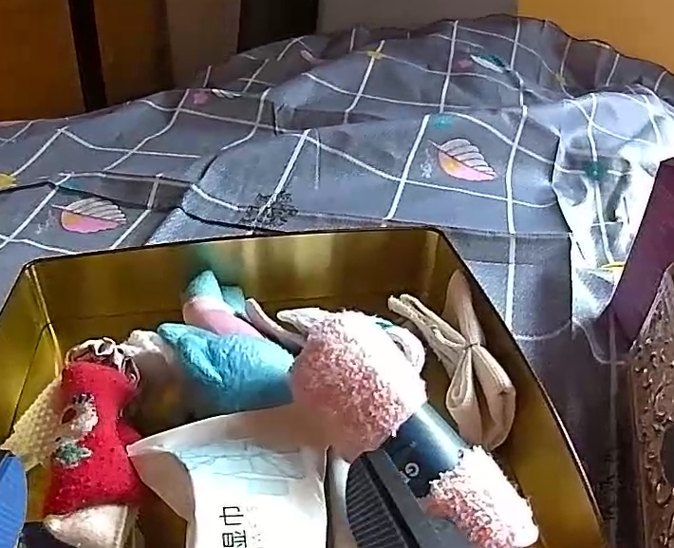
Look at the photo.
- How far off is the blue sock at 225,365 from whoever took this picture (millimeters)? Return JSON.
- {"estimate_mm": 248}
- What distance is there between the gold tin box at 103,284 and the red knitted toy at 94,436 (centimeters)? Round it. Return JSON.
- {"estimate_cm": 17}
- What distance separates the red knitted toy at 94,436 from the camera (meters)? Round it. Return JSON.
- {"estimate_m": 0.21}
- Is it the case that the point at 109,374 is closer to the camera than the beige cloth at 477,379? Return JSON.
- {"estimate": true}
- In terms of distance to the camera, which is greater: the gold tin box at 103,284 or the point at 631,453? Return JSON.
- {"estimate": "gold tin box at 103,284"}
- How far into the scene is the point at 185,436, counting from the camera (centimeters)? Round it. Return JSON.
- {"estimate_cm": 22}
